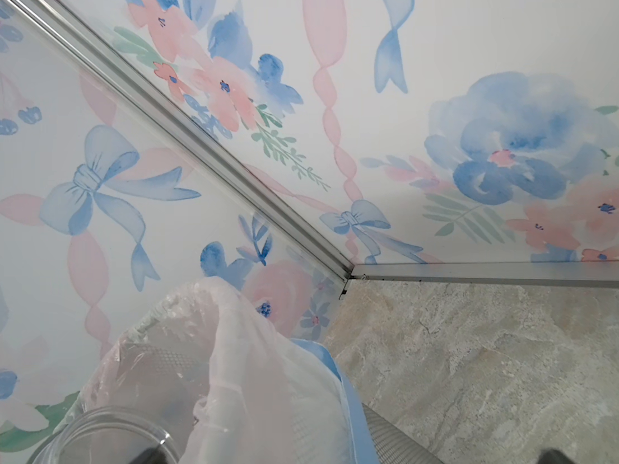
Compare the depth of pixel (x=564, y=194) and pixel (x=469, y=29); which is closer to the camera? pixel (x=469, y=29)
How far apart, point to point, are pixel (x=516, y=333) and pixel (x=469, y=29)? 275 millimeters
How far away from the viewer does pixel (x=368, y=101) sit? 371 millimeters
Not the pixel distance, the real one: how far is pixel (x=564, y=194) from pixel (x=183, y=70)? 452 millimeters
In the actual world, pixel (x=368, y=101) is how far from pixel (x=496, y=422)? 314 millimeters
How far does pixel (x=146, y=188) lie from the point of view of this shot? 573 millimeters
